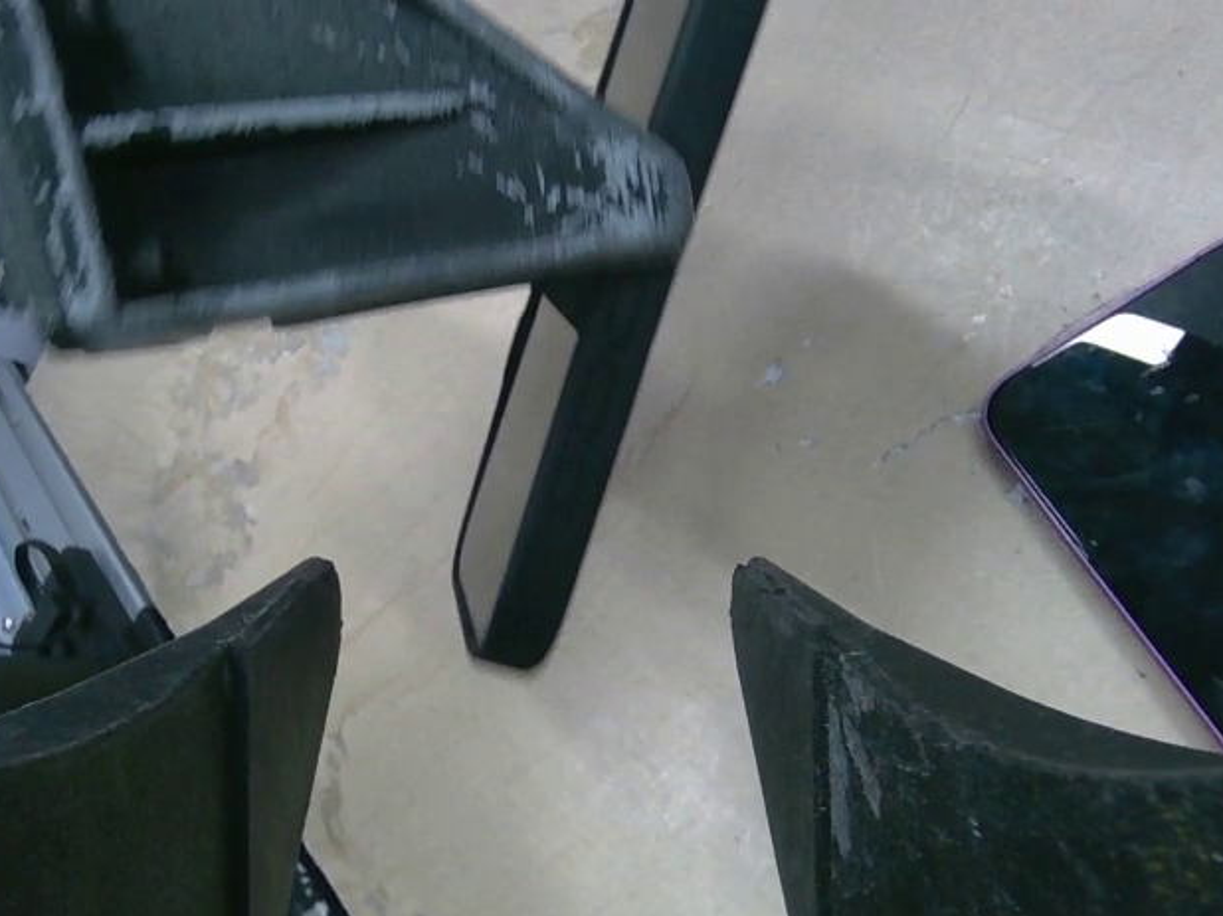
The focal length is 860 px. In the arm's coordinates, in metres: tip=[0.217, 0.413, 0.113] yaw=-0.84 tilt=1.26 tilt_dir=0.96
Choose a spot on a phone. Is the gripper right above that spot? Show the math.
Phone: at (1178, 430)
Spot straight below the gripper: (535, 576)
Error right in the picture ≈ 0.099 m
Error up in the picture ≈ 0.035 m
Picture right, in the arm's axes = (cos(yaw), sin(yaw)) = (cos(-0.84), sin(-0.84)) = (0.667, -0.745)
Picture up, in the arm's axes = (-sin(yaw), cos(yaw)) = (0.745, 0.667)
Move = error right · picture right + error up · picture up = 0.099 · (0.667, -0.745) + 0.035 · (0.745, 0.667) = (0.092, -0.050) m
Target = tip + move = (0.217, 0.413) + (0.092, -0.050) = (0.309, 0.363) m
Distance to move = √(0.092² + (-0.050)²) = 0.105 m
Lined up (within 0.02 m)? 0.105 ≥ 0.02, so no
